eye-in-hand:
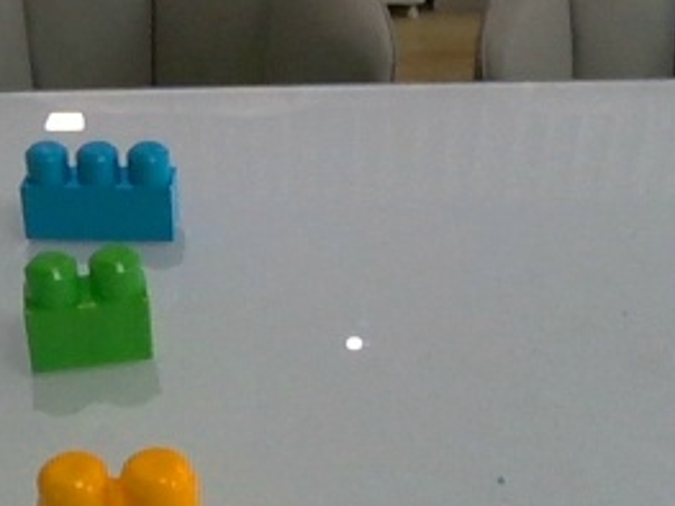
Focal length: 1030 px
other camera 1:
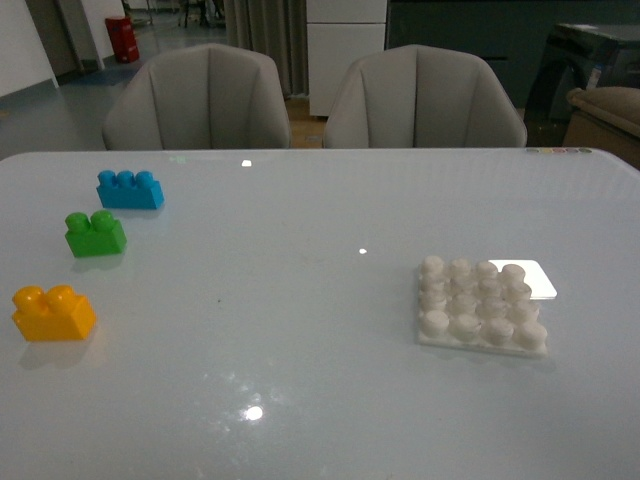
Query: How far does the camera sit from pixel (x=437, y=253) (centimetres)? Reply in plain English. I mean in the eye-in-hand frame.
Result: Looking through the camera, pixel (x=437, y=253) is about 64.9 cm away.
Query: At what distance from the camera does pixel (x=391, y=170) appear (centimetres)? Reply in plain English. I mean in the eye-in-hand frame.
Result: Pixel (x=391, y=170) sits 75.4 cm from the camera.
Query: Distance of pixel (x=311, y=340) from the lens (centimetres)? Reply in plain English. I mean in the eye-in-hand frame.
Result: The depth of pixel (x=311, y=340) is 56.1 cm.
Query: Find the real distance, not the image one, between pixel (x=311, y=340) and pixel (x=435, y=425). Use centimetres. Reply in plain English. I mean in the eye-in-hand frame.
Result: The actual distance between pixel (x=311, y=340) and pixel (x=435, y=425) is close to 9.1 cm.
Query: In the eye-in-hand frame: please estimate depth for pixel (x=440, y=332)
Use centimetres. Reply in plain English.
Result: From where the picture was taken, pixel (x=440, y=332) is about 57.2 cm away.
